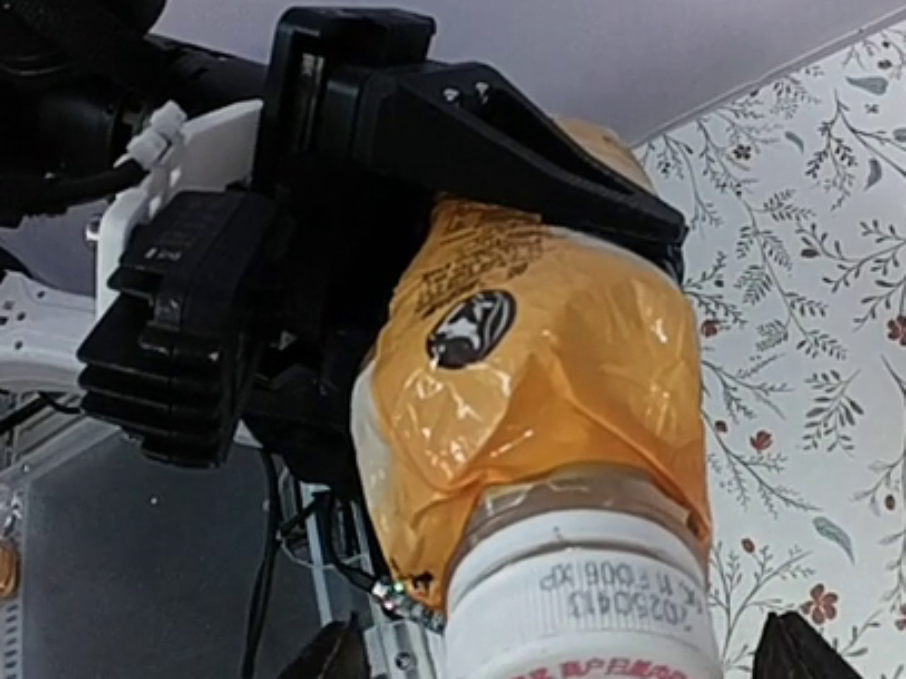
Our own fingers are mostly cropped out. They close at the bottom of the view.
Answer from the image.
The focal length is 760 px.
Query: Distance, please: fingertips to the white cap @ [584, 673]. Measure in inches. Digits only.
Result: 1.2
